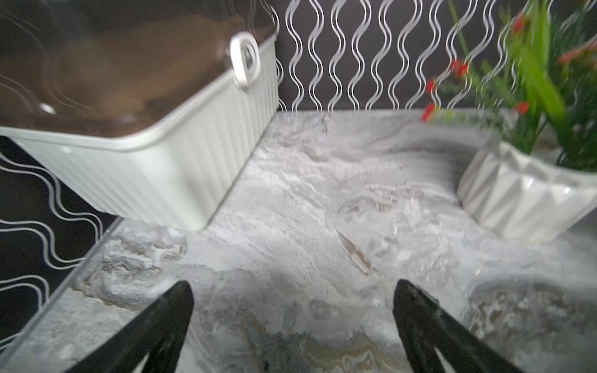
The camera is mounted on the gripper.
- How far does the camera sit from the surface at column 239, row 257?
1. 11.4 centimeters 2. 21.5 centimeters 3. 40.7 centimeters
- 2. 21.5 centimeters
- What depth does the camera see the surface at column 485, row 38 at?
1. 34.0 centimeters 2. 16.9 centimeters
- 1. 34.0 centimeters
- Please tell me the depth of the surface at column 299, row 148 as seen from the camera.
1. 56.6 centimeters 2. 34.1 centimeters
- 2. 34.1 centimeters
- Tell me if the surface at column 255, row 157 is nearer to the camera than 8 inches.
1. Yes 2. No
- 2. No
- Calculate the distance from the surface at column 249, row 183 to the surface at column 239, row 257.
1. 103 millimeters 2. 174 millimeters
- 1. 103 millimeters
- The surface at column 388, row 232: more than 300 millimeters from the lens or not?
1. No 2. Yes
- 1. No
